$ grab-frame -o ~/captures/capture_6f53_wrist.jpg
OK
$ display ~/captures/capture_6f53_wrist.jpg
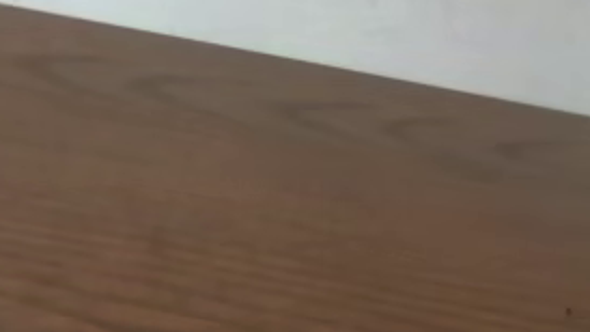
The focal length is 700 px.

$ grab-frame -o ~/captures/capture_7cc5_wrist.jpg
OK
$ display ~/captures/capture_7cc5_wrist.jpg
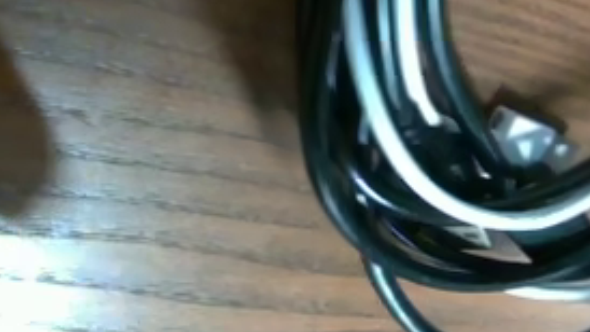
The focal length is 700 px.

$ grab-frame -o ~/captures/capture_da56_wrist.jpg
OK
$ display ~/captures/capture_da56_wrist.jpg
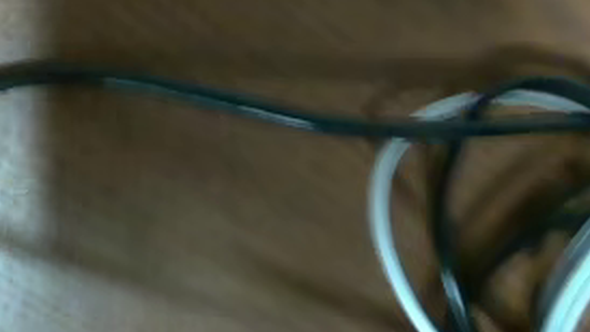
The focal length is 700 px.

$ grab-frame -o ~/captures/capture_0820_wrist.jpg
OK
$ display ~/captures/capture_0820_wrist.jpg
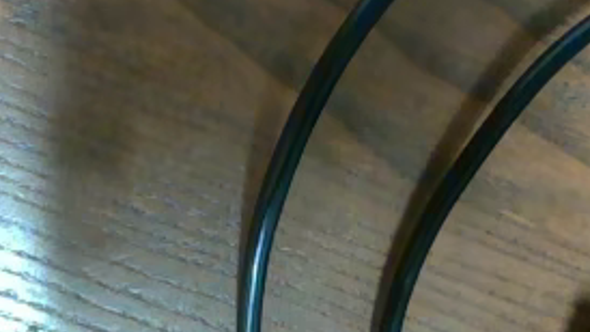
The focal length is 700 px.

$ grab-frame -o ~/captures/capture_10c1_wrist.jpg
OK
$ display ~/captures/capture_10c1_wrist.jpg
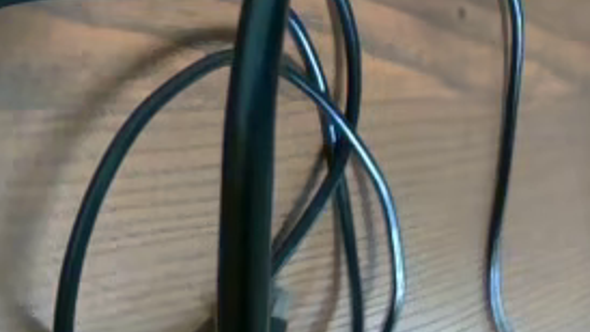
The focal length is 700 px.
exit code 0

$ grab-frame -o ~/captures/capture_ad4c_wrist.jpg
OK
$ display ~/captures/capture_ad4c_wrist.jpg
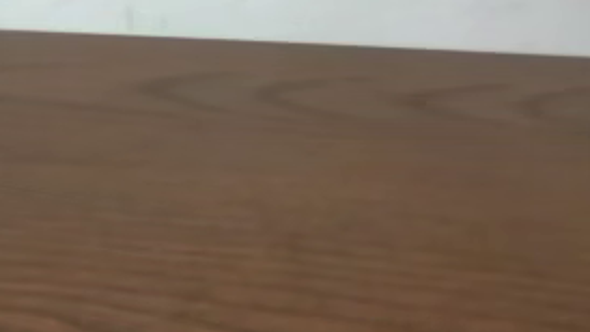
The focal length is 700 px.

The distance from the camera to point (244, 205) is 41.0 cm.
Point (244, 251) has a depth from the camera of 37.4 cm.
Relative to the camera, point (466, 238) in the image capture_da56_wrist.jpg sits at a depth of 18.2 cm.
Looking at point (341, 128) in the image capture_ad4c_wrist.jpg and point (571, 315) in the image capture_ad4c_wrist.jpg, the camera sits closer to point (571, 315) in the image capture_ad4c_wrist.jpg.
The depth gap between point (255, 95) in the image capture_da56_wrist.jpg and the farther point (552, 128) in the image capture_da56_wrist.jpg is 2.4 cm.
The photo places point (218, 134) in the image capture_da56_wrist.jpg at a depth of 15.8 cm.
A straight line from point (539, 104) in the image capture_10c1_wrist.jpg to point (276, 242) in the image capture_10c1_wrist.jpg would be 16.6 cm long.
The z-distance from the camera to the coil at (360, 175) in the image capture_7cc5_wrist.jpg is 11.8 cm.
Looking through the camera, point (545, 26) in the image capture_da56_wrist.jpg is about 17.7 cm away.
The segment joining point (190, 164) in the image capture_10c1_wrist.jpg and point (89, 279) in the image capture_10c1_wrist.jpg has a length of 4.1 cm.
